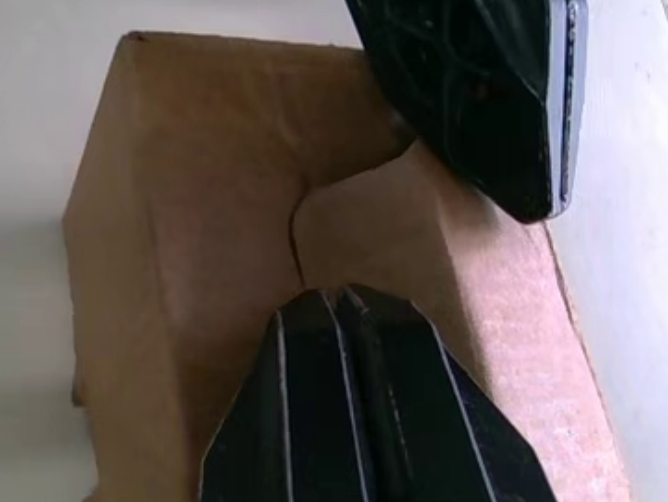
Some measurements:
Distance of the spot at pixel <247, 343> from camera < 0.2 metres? Yes
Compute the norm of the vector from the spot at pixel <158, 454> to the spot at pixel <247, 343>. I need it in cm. Approximately 1.8 centimetres
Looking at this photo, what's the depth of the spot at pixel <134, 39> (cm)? Approximately 10.0 centimetres
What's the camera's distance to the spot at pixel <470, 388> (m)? Approximately 0.076 metres
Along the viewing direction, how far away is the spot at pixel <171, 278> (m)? Approximately 0.093 metres
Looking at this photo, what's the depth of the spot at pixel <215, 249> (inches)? Approximately 3.9 inches
